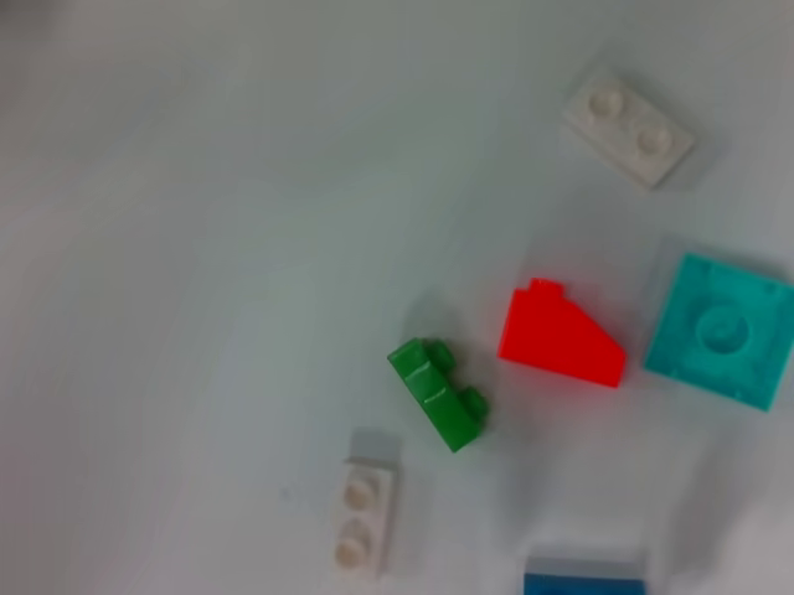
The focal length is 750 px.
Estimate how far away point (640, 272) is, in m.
0.207
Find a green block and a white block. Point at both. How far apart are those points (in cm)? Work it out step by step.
Green block: at (423, 365), depth ≈ 20.6 cm
White block: at (635, 136), depth ≈ 20.3 cm
Gap in the image plane ≈ 8.4 cm
Depth gap = 20.6 - 20.3 = 0.3 cm
Straight-line distance = sqrt(gap in the image plane^2 + depth gap^2) = sqrt(8.4^2 + 0.3^2) = 8.4 cm
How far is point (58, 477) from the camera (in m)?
0.240
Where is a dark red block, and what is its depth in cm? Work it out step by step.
Location: (550, 335)
Opposite edges: (507, 314), (615, 343)
Span in the image = sqrt((615 - 507)^2 + (343 - 314)^2) = 112 px
True span ≈ 2.9 cm
Depth = focal length * true span / span in the image = 750 * 2.9 / 112 = 19.4 cm
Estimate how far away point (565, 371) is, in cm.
20.0
